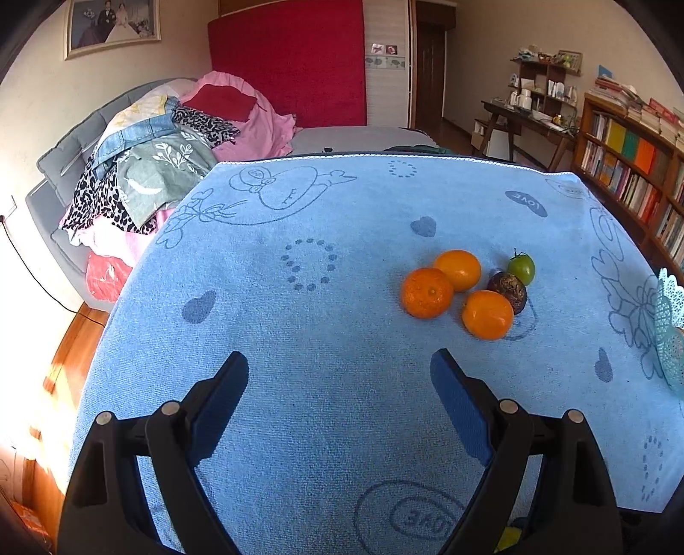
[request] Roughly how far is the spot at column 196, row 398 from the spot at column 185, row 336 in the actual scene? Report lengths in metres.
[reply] 0.134 metres
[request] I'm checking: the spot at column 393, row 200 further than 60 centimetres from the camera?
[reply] no
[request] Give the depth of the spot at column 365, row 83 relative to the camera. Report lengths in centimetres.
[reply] 230.7 centimetres
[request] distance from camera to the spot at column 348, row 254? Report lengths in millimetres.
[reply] 244 millimetres
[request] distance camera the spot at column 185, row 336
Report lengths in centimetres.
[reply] 18.4 centimetres
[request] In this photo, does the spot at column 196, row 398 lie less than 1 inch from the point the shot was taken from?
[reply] no
